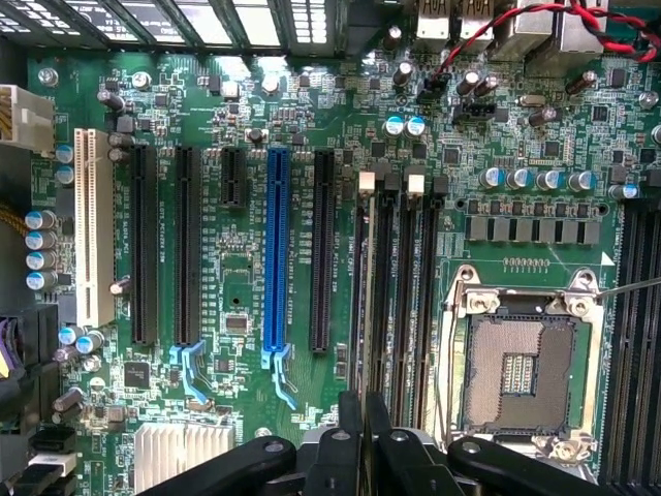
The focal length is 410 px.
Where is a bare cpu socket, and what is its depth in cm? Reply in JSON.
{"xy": [516, 373], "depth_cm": 19.4}
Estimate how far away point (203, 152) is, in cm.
18.7
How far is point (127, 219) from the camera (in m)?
0.19
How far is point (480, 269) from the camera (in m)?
0.19
